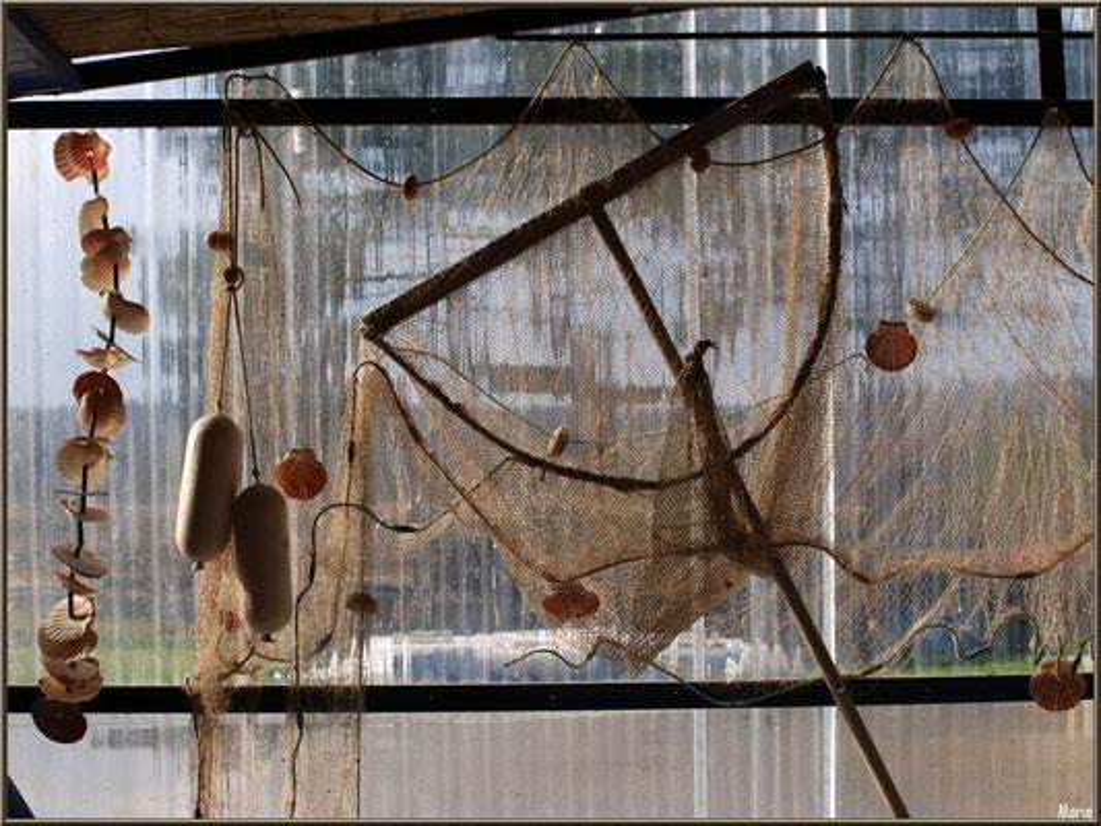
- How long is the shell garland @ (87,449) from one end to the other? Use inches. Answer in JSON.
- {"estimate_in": 37.6}
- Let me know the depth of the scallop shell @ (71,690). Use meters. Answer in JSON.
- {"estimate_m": 2.732}
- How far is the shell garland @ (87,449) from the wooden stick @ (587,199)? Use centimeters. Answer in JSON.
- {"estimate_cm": 88.6}
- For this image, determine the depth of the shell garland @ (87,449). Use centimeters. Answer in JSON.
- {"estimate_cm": 273.5}
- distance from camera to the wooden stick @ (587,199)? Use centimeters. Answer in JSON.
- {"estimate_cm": 274.9}
